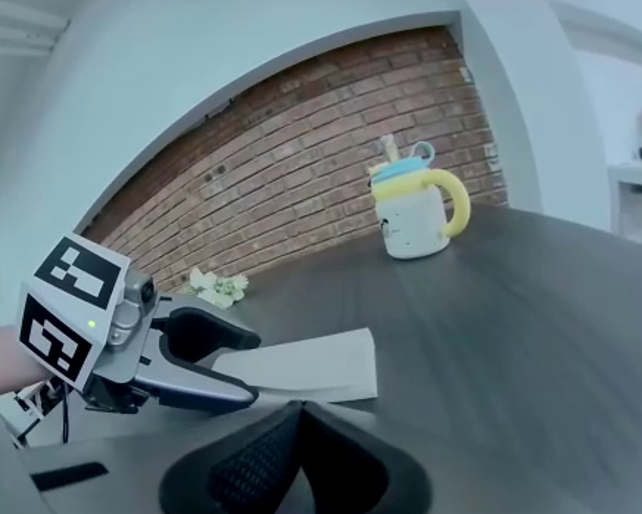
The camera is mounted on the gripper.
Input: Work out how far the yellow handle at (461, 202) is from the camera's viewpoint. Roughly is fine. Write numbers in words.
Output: Thirty centimetres.
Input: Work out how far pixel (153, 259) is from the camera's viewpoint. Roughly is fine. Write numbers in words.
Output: One hundred one centimetres.
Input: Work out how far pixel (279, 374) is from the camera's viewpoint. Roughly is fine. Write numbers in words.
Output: Sixteen centimetres.
